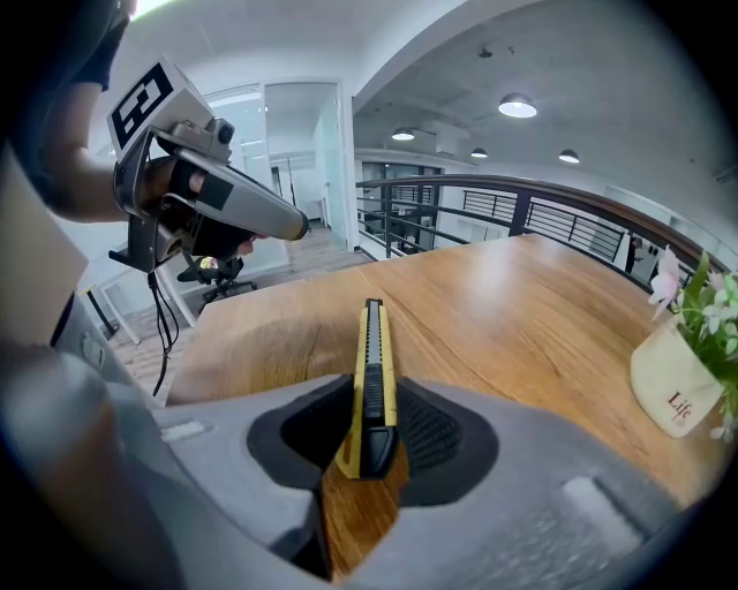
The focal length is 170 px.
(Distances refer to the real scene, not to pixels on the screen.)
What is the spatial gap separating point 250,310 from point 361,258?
7.312ft

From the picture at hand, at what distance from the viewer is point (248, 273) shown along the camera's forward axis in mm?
2106

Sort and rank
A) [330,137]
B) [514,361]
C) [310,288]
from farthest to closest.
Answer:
[330,137] → [310,288] → [514,361]

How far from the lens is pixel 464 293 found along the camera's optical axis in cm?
22.3

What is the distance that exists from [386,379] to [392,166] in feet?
19.542

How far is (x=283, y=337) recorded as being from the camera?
0.171 m

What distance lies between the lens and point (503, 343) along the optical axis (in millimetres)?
148

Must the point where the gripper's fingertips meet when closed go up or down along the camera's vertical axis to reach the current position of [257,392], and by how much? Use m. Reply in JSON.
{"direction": "down", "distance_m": 0.032}

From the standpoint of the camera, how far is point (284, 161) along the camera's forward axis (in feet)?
11.251

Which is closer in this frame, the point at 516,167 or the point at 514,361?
the point at 514,361

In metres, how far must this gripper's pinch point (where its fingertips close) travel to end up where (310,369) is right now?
0.060

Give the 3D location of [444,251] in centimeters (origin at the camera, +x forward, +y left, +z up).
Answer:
(34.9, -15.4, 8.4)

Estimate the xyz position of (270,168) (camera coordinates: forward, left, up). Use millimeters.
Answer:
(1682, 1249, 1500)

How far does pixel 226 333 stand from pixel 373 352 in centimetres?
18.3

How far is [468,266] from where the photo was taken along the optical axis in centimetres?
28.8

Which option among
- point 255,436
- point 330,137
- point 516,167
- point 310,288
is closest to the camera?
point 255,436

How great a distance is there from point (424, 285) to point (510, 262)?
0.734ft

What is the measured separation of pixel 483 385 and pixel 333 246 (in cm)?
303.4

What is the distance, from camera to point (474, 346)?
150 mm

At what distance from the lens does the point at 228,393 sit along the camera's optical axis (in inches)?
4.43

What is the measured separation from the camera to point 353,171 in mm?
2050

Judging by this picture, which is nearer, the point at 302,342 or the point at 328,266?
the point at 302,342

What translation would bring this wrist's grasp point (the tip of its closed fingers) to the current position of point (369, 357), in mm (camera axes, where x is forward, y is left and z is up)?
(18, -5, 3)

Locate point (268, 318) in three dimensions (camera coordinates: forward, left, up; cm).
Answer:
(19.5, 12.9, -3.4)

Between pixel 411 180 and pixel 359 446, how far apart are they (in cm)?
165.2

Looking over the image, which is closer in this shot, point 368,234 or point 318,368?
point 318,368

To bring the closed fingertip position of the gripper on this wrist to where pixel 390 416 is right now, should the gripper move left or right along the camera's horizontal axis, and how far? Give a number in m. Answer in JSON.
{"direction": "right", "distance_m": 0.018}
